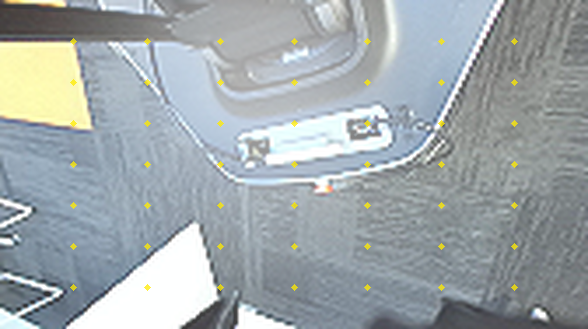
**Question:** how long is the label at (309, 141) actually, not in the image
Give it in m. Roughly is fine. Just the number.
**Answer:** 0.22

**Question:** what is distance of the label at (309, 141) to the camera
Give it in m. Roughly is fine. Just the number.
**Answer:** 0.41

